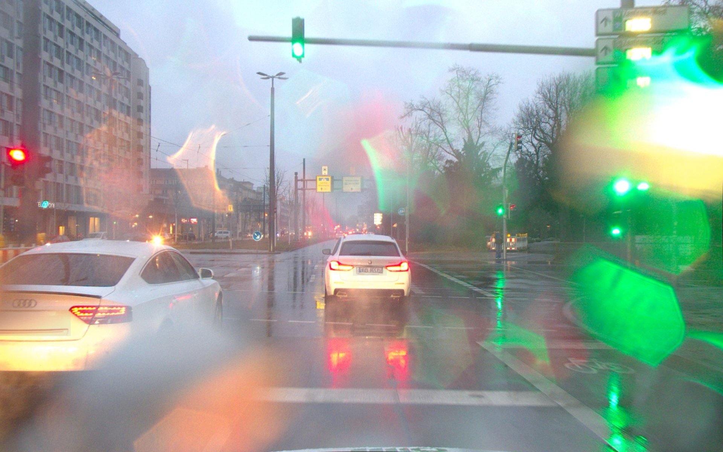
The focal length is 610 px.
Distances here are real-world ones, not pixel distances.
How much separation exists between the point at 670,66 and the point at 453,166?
163 feet

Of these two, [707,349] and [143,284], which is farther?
[707,349]

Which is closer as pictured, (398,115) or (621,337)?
(621,337)

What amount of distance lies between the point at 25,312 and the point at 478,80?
10.3 meters

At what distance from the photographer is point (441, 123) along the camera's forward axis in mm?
67196

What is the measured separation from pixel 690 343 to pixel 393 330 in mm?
5310

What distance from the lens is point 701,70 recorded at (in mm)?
11954

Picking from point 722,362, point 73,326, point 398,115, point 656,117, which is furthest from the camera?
point 398,115

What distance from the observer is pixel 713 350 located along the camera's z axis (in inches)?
306

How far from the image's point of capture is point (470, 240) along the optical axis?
1918 inches

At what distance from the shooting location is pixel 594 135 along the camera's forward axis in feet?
40.7

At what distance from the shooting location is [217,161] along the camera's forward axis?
145ft

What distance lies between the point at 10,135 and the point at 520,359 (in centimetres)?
7359

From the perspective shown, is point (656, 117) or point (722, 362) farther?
point (656, 117)

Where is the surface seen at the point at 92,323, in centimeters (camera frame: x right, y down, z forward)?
(-218, 76, 482)

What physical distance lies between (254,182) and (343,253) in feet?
97.0

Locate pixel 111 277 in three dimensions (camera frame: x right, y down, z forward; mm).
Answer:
(-2169, 441, 5155)

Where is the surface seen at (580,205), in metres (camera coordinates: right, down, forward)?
(4.48, -0.34, 12.77)

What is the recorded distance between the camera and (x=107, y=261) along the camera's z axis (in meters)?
5.06

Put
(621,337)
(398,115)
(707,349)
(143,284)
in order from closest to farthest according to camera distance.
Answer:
(143,284), (707,349), (621,337), (398,115)

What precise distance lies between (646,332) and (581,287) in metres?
2.98

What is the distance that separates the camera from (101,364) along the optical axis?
478 cm

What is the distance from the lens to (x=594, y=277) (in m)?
12.6
